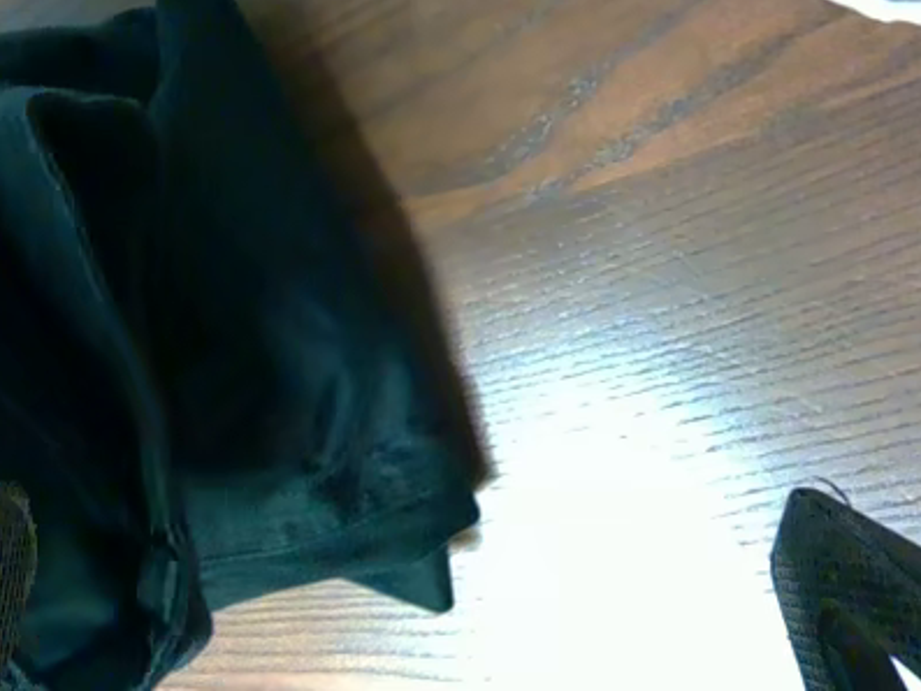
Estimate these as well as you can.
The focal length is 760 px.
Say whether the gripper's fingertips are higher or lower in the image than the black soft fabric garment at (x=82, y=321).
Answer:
In the image, the gripper's fingertips appear lower than the black soft fabric garment at (x=82, y=321).
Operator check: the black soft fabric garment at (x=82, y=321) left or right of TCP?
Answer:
For the black soft fabric garment, it's left.
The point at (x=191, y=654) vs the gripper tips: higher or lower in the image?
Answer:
In the image, the point at (x=191, y=654) appears lower than the gripper tips.
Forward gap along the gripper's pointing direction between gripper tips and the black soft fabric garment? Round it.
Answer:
11 cm in the pointing direction.
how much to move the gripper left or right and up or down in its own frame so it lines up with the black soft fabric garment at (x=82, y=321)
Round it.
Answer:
Move 9 cm left and 3 cm down.
